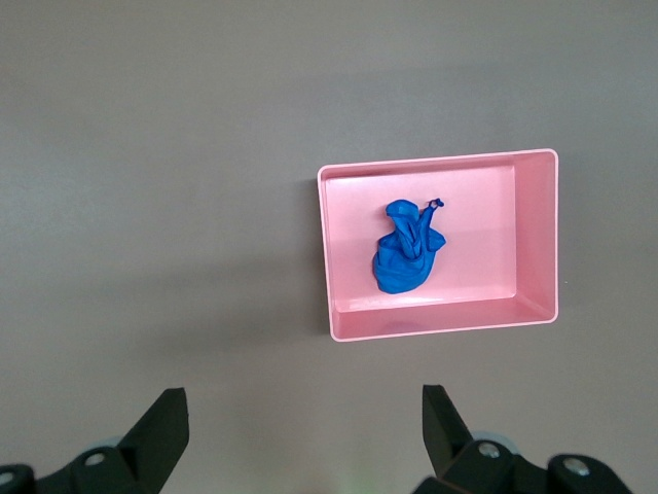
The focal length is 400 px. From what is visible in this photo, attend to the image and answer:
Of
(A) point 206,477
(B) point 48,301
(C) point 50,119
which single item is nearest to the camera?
(C) point 50,119

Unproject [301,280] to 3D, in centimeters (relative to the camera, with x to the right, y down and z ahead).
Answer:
(-4.8, 5.1, 63.7)

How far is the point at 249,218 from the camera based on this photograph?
24.42 inches

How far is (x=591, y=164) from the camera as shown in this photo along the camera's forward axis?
62.1cm

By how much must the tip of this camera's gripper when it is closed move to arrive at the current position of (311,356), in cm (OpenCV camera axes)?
(-2.3, 11.8, 49.2)

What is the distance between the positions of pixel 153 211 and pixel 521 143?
0.581 m

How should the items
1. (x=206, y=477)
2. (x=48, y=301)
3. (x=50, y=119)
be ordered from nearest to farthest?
1. (x=50, y=119)
2. (x=48, y=301)
3. (x=206, y=477)

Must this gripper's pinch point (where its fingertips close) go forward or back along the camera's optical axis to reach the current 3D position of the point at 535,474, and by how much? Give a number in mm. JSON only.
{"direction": "back", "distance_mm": 62}

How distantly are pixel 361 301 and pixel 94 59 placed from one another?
1.782 ft

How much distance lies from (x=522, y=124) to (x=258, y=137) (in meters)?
0.406

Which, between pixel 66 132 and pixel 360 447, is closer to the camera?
pixel 66 132

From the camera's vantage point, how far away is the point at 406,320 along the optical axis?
0.598 meters

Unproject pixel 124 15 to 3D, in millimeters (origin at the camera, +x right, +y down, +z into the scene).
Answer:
(-300, -338, 572)

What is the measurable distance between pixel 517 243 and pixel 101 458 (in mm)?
644

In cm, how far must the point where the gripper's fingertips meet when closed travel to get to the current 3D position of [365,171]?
46.5

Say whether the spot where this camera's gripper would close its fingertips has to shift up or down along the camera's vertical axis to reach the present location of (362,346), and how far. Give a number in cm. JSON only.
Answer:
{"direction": "down", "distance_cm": 10.1}

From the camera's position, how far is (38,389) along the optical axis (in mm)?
653

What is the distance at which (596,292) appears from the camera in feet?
2.139

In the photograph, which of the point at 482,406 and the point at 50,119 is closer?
the point at 50,119

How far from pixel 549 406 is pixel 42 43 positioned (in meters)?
0.985

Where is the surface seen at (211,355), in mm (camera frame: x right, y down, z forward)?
(-197, 175, 652)

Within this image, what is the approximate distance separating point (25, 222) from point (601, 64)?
91.9 cm

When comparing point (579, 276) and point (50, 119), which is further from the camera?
point (579, 276)

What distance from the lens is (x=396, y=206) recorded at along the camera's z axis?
0.586 meters

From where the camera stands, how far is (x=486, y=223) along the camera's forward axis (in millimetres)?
632

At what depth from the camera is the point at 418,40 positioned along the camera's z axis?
58.7 cm

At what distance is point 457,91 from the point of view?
1.968ft
